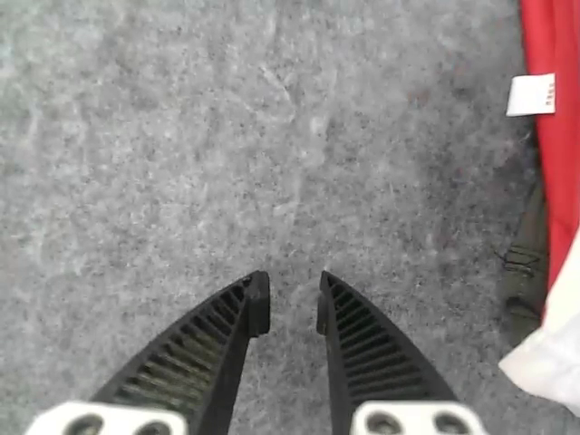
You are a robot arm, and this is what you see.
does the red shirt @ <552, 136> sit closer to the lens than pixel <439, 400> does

No.

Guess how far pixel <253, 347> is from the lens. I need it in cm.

13.1 cm.

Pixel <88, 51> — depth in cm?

12.8 cm.

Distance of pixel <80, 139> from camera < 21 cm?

Yes.

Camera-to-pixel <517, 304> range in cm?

14.3 cm.

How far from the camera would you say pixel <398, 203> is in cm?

14.0 cm.

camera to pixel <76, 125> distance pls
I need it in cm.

12.7 cm.

